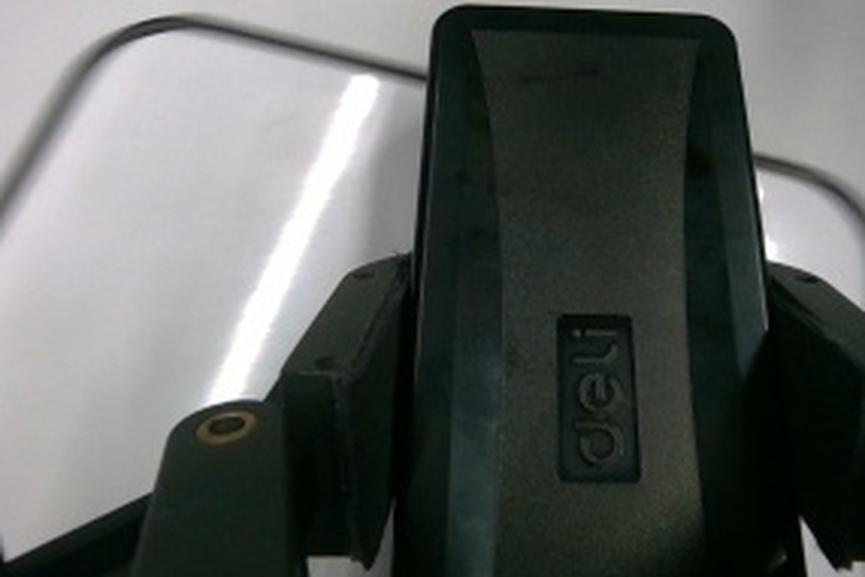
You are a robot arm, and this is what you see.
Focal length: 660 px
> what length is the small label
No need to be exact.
19 mm
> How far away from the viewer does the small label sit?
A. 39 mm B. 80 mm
B
